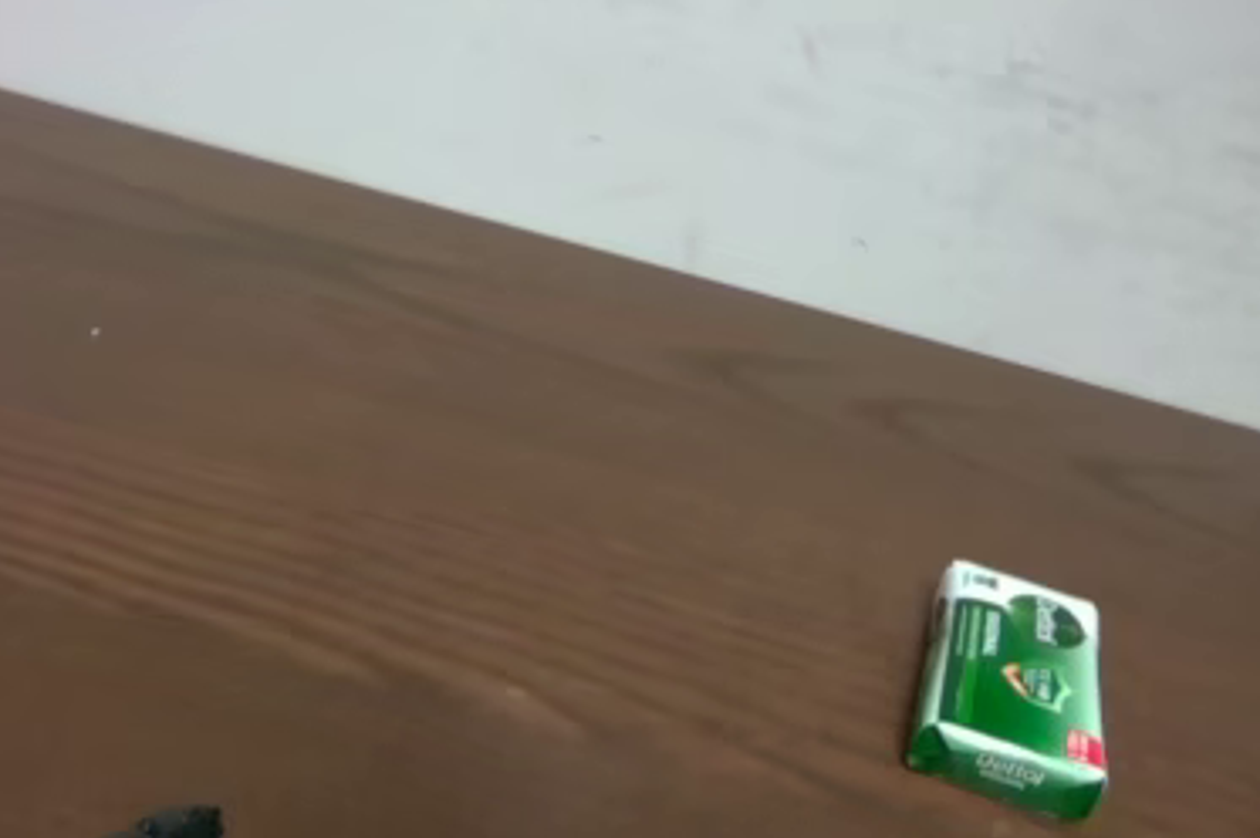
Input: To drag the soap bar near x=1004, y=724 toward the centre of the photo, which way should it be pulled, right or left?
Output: left
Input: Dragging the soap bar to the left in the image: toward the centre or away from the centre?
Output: toward the centre
